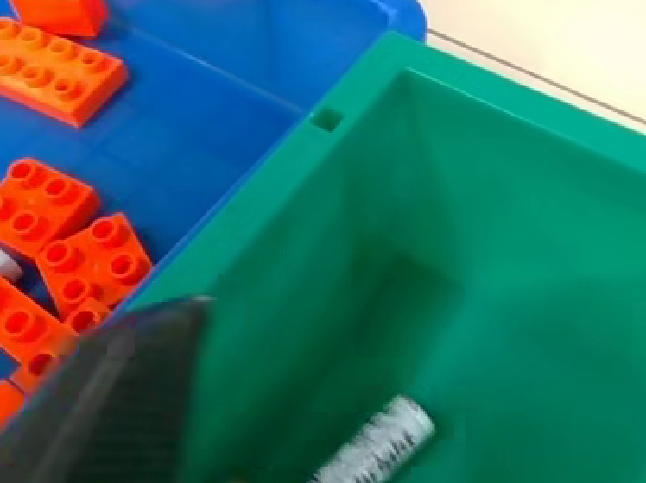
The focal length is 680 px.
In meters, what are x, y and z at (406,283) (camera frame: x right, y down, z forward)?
(0.027, 0.014, 0.220)

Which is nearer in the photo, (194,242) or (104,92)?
(194,242)

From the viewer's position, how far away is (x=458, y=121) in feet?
0.559

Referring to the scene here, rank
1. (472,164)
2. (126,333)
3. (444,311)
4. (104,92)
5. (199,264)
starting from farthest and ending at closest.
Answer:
(104,92)
(444,311)
(472,164)
(199,264)
(126,333)

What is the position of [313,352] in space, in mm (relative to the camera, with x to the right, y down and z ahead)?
(-2, 33, 201)

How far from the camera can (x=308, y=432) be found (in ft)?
0.647

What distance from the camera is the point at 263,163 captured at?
156 millimetres

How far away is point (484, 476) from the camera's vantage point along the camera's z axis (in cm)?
18.6

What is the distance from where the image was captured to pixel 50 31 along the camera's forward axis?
29.7 cm

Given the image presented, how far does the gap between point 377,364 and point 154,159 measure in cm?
11.3

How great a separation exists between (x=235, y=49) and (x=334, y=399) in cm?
14.0

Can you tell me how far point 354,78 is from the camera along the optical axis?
0.553 feet

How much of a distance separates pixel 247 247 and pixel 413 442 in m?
0.078

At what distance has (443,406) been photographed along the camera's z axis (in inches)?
7.79

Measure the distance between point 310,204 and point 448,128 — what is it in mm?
43

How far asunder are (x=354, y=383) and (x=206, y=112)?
123 millimetres

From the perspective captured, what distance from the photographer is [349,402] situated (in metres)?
0.201

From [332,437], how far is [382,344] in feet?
0.108

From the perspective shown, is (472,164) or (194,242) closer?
(194,242)

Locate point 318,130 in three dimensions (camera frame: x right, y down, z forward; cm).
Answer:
(-0.1, -2.6, 16.1)

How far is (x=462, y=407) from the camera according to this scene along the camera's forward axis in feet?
0.648

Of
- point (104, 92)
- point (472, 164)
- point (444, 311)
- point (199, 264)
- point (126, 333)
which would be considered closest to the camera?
point (126, 333)

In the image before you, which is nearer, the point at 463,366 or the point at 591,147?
the point at 591,147
